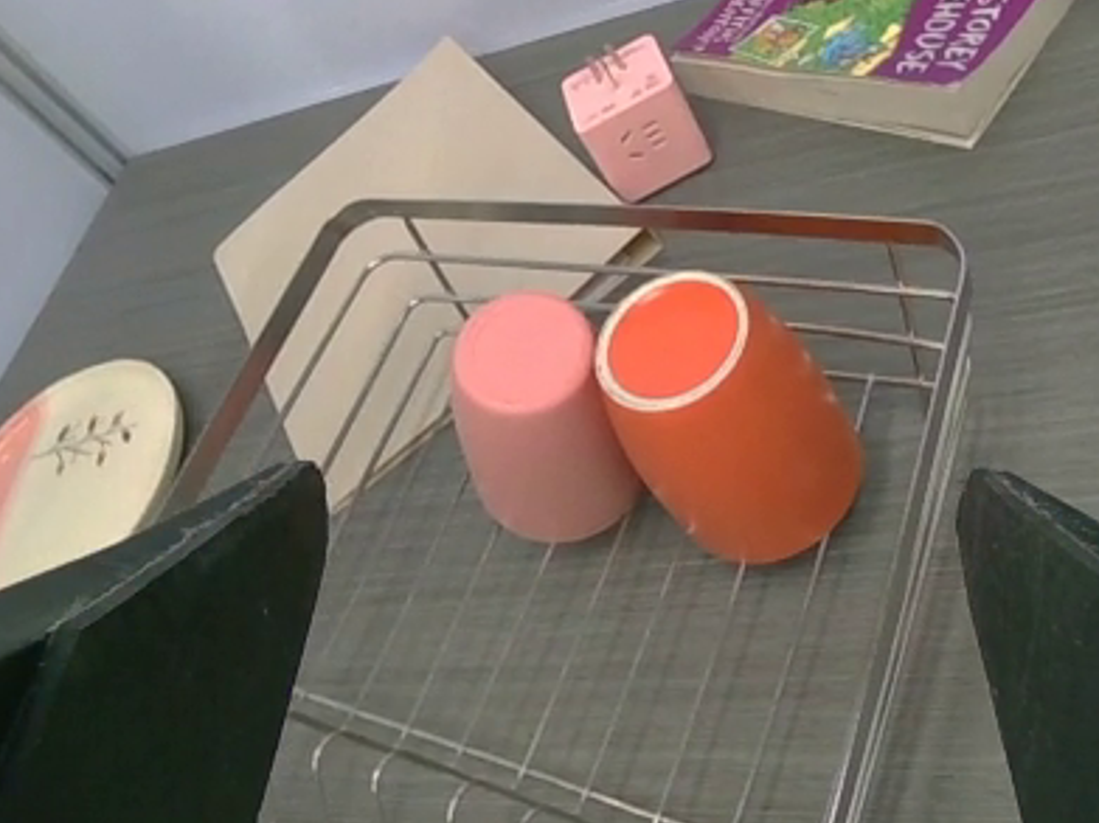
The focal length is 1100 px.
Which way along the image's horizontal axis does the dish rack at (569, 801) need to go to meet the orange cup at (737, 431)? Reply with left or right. right
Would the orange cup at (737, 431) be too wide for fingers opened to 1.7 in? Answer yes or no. yes
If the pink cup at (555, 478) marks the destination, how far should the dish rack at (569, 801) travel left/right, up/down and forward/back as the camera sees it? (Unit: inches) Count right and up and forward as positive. -0.2, +5.1, -0.1
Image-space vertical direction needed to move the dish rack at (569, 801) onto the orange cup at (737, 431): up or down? up
